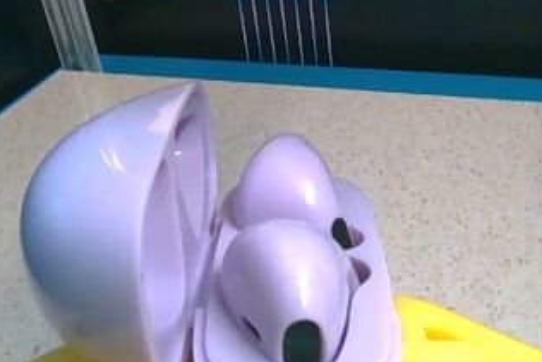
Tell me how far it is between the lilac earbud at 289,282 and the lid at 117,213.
16 mm
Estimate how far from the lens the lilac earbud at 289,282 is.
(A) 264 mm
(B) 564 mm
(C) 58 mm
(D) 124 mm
C
